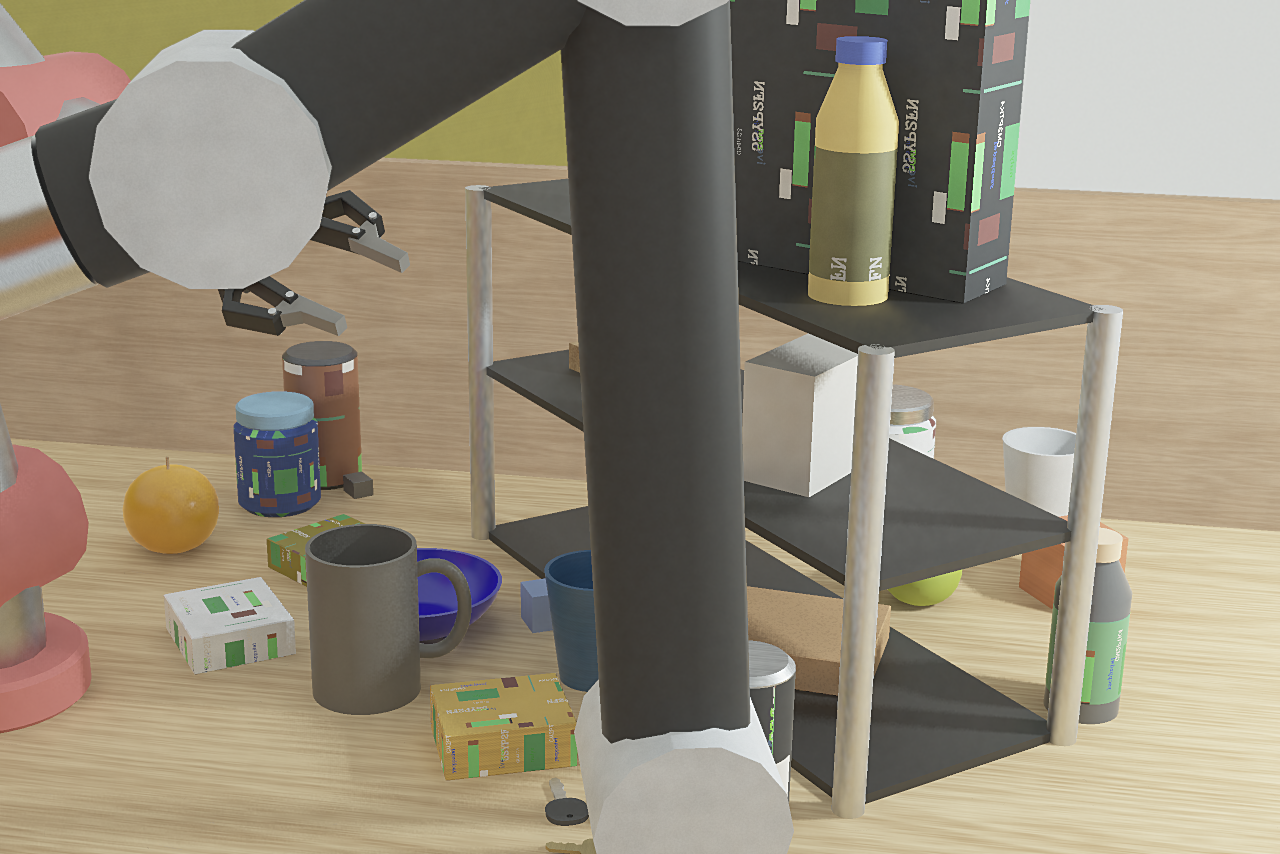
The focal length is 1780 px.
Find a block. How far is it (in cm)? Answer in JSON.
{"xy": [799, 415], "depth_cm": 116.5}
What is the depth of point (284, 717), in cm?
119.6
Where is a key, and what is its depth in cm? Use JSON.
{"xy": [572, 847], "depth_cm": 104.7}
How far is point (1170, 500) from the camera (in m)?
1.821
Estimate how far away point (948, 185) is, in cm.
107.8
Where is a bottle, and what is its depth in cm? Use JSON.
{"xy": [854, 179], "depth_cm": 105.9}
